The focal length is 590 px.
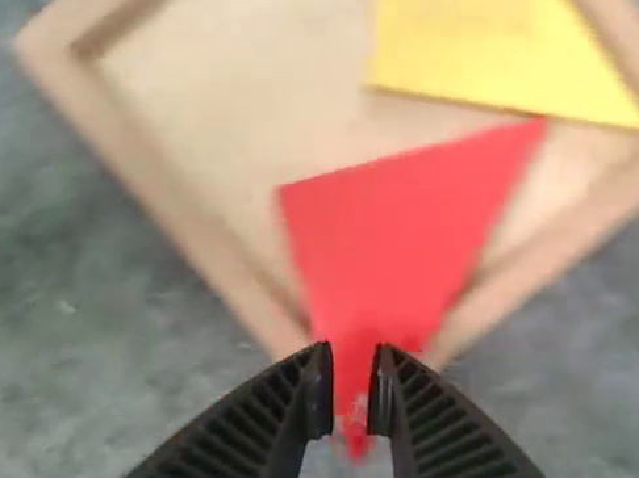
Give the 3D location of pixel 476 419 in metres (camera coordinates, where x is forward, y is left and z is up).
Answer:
(0.098, -0.027, -0.031)

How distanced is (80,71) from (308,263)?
0.234ft

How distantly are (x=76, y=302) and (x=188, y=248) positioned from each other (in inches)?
1.23

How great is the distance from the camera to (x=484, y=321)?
151mm

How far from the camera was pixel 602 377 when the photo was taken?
0.499 feet

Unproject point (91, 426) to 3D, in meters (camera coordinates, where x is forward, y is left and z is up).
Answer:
(0.157, 0.059, -0.048)

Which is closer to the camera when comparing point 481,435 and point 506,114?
point 481,435

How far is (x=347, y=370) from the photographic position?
0.148 metres

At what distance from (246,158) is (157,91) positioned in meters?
0.026

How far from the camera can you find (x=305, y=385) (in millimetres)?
111

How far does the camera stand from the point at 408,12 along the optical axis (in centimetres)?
14.7

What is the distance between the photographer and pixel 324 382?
0.377ft

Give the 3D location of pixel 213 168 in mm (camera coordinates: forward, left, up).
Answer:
(152, 26, 17)

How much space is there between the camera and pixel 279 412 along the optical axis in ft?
0.347

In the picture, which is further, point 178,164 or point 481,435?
point 178,164

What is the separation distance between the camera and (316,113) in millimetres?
150

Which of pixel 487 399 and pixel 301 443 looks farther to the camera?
pixel 487 399

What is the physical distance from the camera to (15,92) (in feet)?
0.501

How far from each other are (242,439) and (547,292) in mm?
93

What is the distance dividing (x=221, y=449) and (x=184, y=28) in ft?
0.338

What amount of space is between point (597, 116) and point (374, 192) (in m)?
0.059
